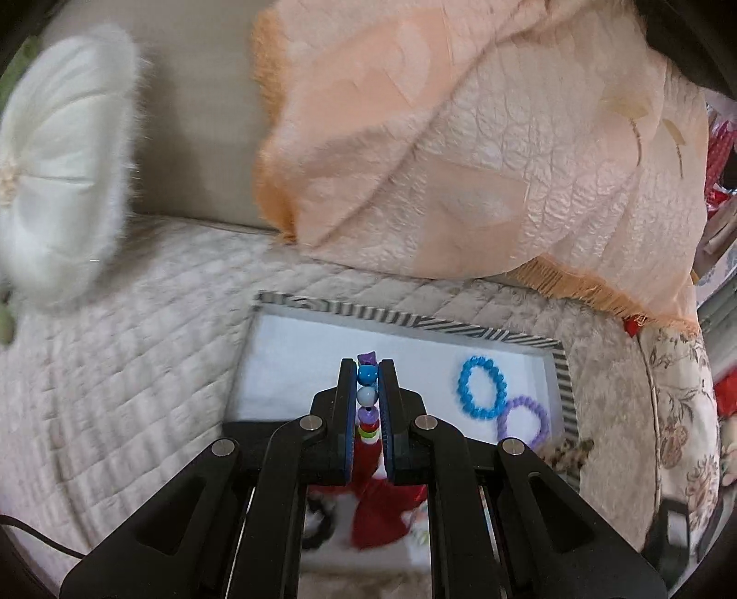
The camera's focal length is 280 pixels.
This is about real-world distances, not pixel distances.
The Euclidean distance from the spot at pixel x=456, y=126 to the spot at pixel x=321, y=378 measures 26cm.
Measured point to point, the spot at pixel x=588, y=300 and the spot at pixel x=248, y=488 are 47cm apart.
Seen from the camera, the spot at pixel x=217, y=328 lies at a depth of 26cm.
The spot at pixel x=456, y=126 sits 22cm from the camera.
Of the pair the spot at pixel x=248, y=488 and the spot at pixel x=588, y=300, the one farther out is the spot at pixel x=588, y=300.
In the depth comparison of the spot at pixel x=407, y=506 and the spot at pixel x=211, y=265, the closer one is the spot at pixel x=407, y=506.
